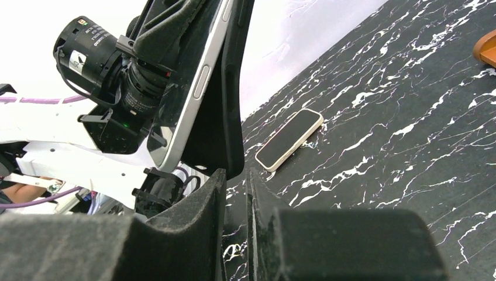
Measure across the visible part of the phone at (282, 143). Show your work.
True size ≈ 15.5 cm
Opposite edges: (261, 165), (315, 112)
Apparent size = √((315 − 261)² + (165 − 112)²) = 76 px
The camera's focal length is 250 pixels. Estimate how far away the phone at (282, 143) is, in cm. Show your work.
Depth = focal length × true size ÷ apparent size = 250 × 15.5 ÷ 76 = 51.0 cm
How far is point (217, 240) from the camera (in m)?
0.119
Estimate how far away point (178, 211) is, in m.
0.082
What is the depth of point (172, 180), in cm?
46.7
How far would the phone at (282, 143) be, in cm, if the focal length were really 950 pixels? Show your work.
Depth = focal length × true size ÷ apparent size = 950 × 15.5 ÷ 76 = 193.8 cm
